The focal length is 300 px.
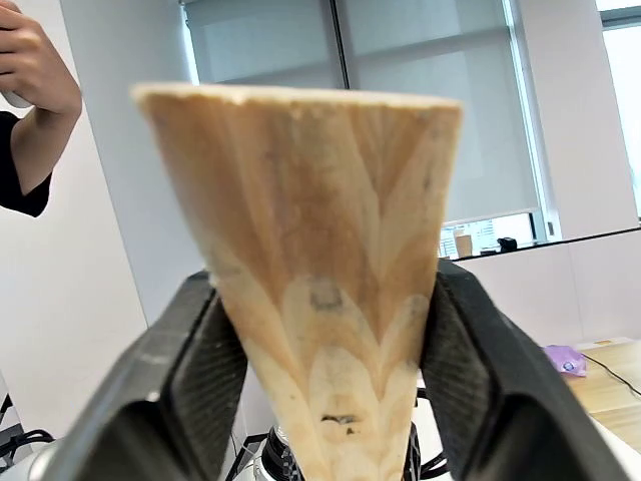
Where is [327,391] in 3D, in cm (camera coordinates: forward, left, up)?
(7.2, 0.0, -3.4)

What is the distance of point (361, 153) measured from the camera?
0.053 meters

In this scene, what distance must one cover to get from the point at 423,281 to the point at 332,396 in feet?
0.117

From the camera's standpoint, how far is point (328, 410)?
0.249ft

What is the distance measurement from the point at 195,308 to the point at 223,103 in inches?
1.56

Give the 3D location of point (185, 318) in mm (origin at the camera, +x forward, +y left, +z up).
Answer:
(61, 29, -14)

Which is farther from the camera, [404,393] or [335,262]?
[404,393]

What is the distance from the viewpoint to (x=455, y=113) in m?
0.056

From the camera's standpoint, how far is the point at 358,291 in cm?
6.0

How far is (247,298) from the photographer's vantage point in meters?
0.061

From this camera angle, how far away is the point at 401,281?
0.062 metres

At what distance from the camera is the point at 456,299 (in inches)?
2.51

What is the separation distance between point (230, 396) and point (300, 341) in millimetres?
22

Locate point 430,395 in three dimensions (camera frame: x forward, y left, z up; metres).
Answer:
(0.070, -0.024, -0.034)

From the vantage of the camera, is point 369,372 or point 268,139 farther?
point 369,372

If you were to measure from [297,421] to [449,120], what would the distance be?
78 millimetres

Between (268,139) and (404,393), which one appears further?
(404,393)

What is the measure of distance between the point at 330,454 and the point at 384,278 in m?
0.060

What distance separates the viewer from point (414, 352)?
72mm

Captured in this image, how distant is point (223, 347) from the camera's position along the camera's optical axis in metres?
0.065
